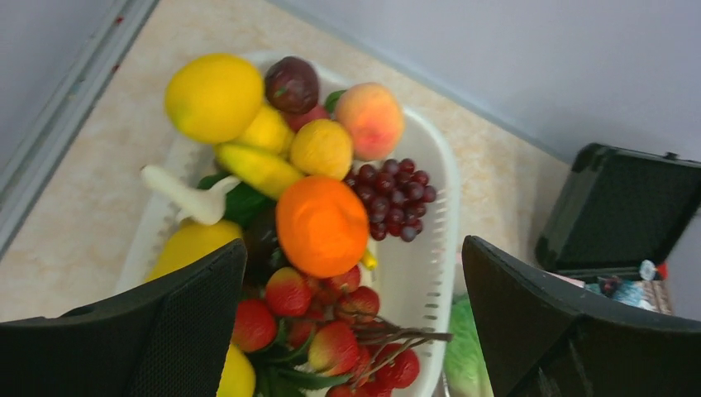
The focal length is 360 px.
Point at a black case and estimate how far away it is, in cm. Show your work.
Location: (627, 206)
Edge pixels: (592, 281), (650, 154)
Apparent span = sqrt((650 - 592)^2 + (281 - 154)^2) = 140 px
Real span ≈ 22.6 cm
Depth = focal length * real span / apparent span = 360 * 22.6 / 140 = 58.1 cm
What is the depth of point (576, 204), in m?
0.534
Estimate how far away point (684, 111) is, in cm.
60.0
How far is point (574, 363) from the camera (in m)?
0.073
